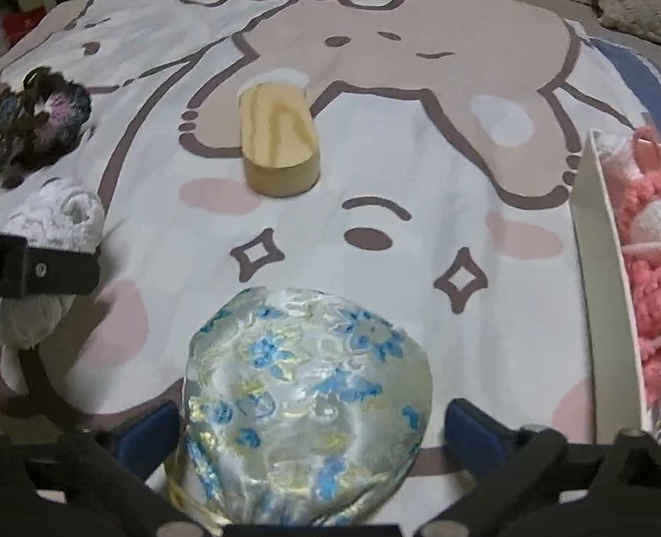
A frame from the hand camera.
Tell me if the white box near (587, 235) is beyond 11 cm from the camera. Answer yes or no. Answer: Yes
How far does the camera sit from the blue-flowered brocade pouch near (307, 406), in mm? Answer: 121 mm
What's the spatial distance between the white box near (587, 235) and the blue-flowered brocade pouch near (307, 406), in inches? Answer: 6.5 in
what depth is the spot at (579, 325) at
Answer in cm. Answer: 18.6 cm
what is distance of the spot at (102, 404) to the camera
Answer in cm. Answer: 16.6 cm
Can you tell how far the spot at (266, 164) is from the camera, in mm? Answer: 236 mm
